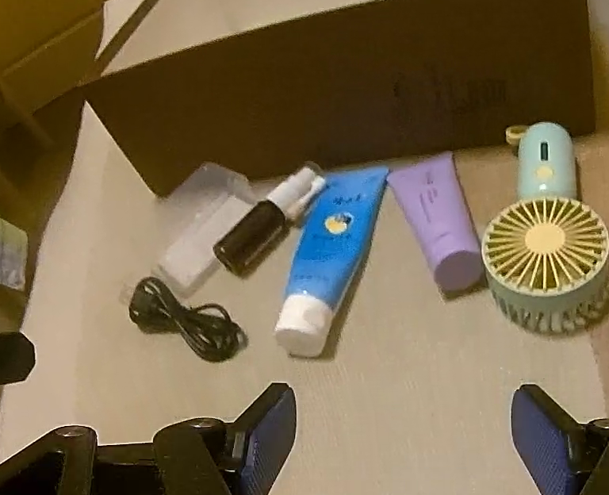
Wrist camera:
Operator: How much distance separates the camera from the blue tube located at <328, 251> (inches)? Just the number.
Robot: 13.6
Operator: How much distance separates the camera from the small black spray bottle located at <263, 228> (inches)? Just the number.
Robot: 14.9
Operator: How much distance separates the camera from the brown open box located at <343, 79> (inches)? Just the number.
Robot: 13.8
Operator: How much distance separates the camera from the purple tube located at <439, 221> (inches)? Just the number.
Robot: 12.1
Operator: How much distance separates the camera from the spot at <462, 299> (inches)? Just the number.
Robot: 12.0
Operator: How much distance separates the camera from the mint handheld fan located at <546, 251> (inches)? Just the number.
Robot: 10.4
